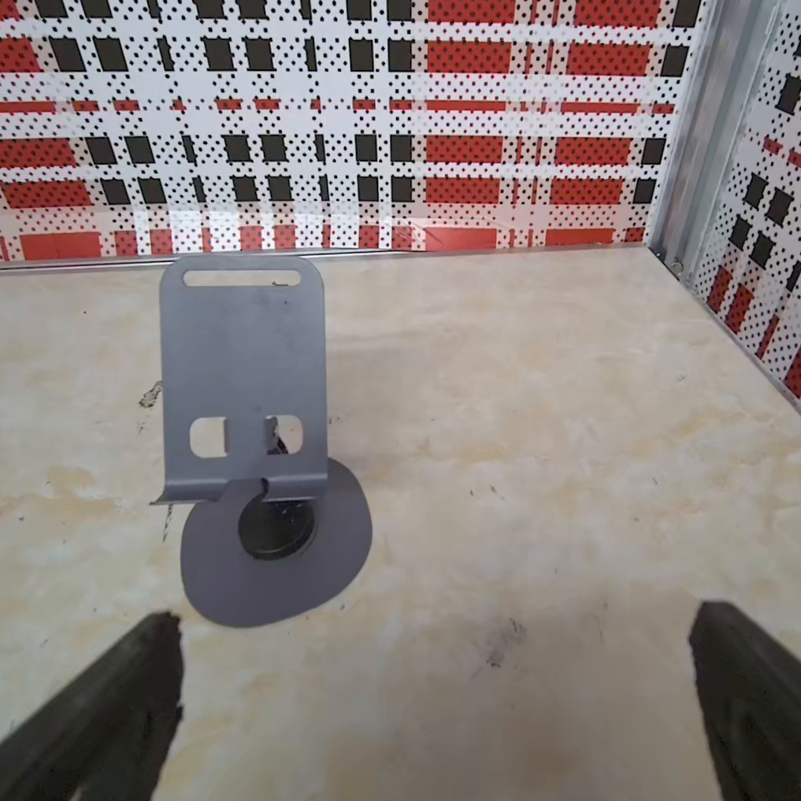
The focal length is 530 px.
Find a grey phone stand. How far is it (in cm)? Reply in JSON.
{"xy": [278, 524], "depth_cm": 23.9}
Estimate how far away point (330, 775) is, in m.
0.17
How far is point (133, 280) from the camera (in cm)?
41.2
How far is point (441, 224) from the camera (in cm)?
49.9
